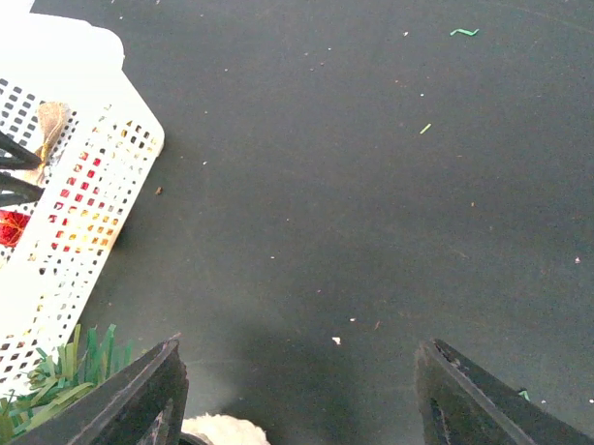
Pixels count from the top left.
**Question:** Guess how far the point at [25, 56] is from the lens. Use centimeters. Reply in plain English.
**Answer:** Along the camera's viewing axis, the point at [25, 56] is 41 centimeters out.

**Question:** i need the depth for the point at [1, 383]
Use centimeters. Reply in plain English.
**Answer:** The z-distance from the camera to the point at [1, 383] is 28 centimeters.

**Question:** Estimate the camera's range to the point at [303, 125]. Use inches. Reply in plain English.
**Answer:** The depth of the point at [303, 125] is 12 inches.

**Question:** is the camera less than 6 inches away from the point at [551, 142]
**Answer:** No.

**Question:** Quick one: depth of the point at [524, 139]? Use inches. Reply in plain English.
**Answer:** The distance from the camera to the point at [524, 139] is 10 inches.

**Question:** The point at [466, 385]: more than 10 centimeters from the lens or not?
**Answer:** No.

